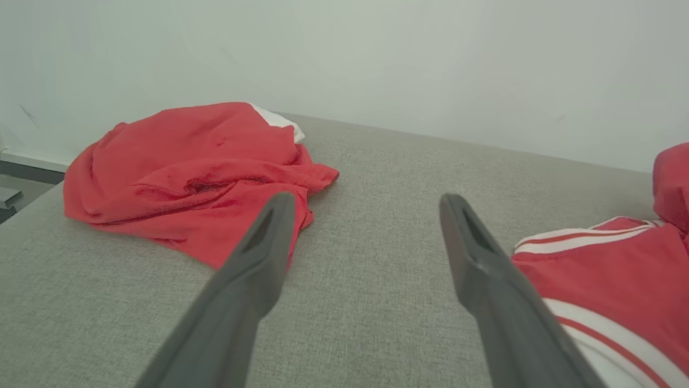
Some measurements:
[request] Which is closer to the camera if you compare pixel 45,58 and pixel 527,189? Use a full sentence.
[reply] When pixel 45,58 and pixel 527,189 are compared by distance to the camera, the closer is pixel 527,189.
[request] What distance separates pixel 145,194 from the camera? No need to be exact. Use a full sentence.
[reply] Seen from the camera, pixel 145,194 lies at a depth of 25 cm.
[request] Between pixel 1,217 and pixel 45,58, what's the distance? No need to be exact. Use a full sentence.
[reply] The real-world distance between pixel 1,217 and pixel 45,58 is approximately 34 cm.
[request] How far away from the viewer does pixel 374,239 sit? No need to be exact. Use a full sentence.
[reply] In this image, the depth of pixel 374,239 is roughly 27 cm.
[request] Does pixel 317,95 or pixel 535,222 sit farther from the camera? Use a full sentence.
[reply] Between pixel 317,95 and pixel 535,222, the greater distance from the camera belongs to pixel 317,95.
[request] How far back from the lens is pixel 1,217? No need to be exact. Use a full sentence.
[reply] From the viewpoint of this photo, pixel 1,217 is 73 cm away.
